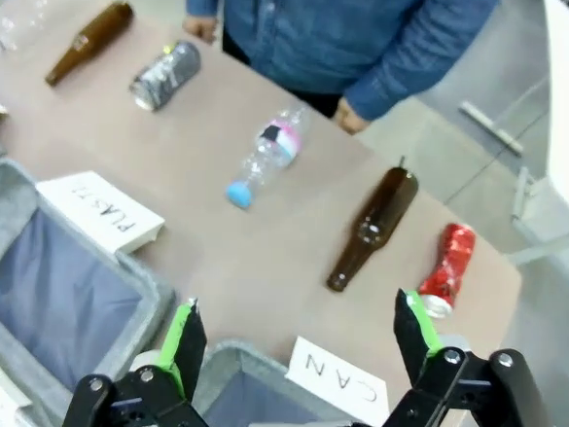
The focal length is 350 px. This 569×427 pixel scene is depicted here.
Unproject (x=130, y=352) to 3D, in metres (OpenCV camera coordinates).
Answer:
(-0.147, 0.132, 0.298)

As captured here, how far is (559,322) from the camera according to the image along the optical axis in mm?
1470

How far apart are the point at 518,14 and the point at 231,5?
1.359m

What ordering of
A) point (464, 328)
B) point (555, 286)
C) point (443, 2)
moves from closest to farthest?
point (443, 2) → point (464, 328) → point (555, 286)

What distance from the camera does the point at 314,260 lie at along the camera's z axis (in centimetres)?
46.2

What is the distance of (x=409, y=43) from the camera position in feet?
1.565

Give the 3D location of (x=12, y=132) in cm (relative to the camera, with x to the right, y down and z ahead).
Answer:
(-43.8, -13.4, 44.0)

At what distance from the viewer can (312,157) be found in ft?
1.678

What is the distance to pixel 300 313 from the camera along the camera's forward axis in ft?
1.430

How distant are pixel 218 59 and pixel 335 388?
508mm

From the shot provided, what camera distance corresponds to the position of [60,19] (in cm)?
52.4

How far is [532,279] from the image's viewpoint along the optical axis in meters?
1.516

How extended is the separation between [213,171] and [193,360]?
380 millimetres

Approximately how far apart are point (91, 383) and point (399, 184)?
0.447 m

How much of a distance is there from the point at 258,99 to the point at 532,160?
6.428ft

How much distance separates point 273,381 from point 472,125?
1957 mm

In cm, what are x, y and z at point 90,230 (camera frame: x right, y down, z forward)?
(-19.6, 1.6, 32.2)

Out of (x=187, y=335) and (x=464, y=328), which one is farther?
(x=464, y=328)

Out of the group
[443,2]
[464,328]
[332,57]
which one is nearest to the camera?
[443,2]

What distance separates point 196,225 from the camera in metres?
0.450

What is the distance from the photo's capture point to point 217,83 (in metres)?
0.527

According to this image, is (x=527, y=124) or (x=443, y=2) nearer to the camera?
(x=443, y=2)

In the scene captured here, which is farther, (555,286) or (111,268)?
(555,286)
